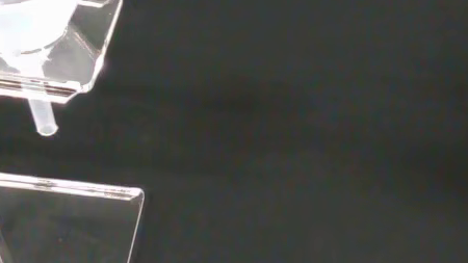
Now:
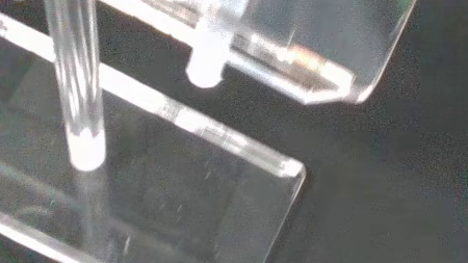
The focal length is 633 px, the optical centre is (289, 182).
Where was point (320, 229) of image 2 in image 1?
[167, 223]
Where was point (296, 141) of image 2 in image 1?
[135, 174]
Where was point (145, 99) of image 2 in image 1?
[17, 180]
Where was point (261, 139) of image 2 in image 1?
[109, 180]
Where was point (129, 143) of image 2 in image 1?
[14, 211]
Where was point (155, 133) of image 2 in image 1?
[31, 199]
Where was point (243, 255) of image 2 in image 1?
[115, 255]
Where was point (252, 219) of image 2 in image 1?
[116, 231]
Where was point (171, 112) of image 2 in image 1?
[39, 183]
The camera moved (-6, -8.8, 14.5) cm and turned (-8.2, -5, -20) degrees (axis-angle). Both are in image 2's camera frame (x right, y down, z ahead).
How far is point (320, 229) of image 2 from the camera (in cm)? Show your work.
In image 1: (167, 223)
Lens distortion: small
With the camera's turn undone = (167, 223) rotated by (8.2, 5, 20) degrees = (231, 100)
Shift in y = 100 − 229 = -129 px
Pixels from centre = 100 − 182 = -82 px
Depth = (focal length × move down − pixels from centre × move ahead) ÷ shift = (633 × (-8.8) − (-82) × 14.5) ÷ (-129) = (-5570.4 − (-1189)) ÷ (-129) = -4381.4 ÷ (-129) = 34.0 cm
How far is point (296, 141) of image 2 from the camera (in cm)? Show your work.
In image 1: (135, 174)
Lens distortion: small
With the camera's turn undone = (135, 174) rotated by (8.2, 5, 20) degrees = (217, 42)
Shift in y = 42 − 141 = -99 px
Pixels from centre = 42 − 182 = -140 px
Depth = (focal length × move down − pixels from centre × move ahead) ÷ shift = (633 × (-8.8) − (-140) × 14.5) ÷ (-99) = (-5570.4 − (-2030)) ÷ (-99) = -3540.4 ÷ (-99) = 35.8 cm
